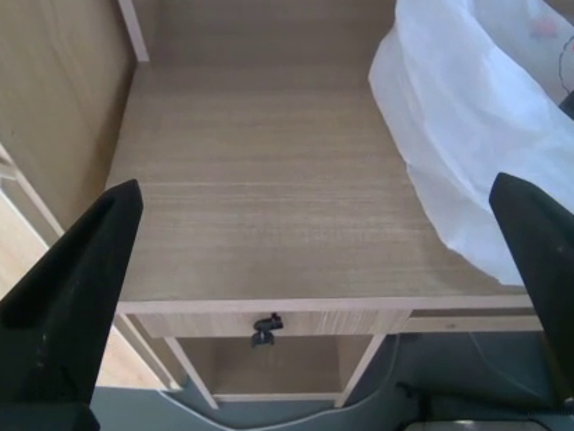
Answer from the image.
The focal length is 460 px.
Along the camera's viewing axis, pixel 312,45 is 60.8cm out.
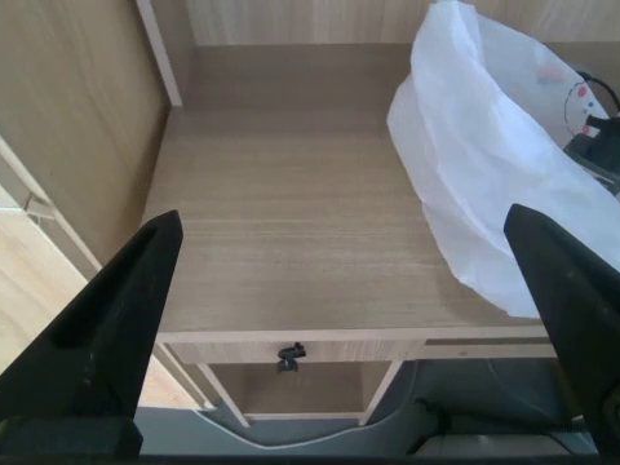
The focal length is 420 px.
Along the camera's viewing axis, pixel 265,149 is 53.8cm out.
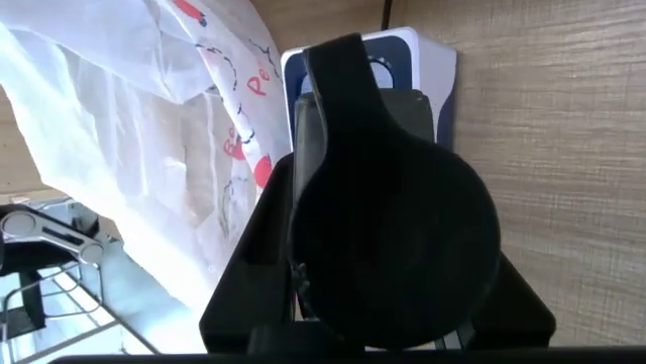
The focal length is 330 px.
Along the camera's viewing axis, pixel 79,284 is 291.0cm out.
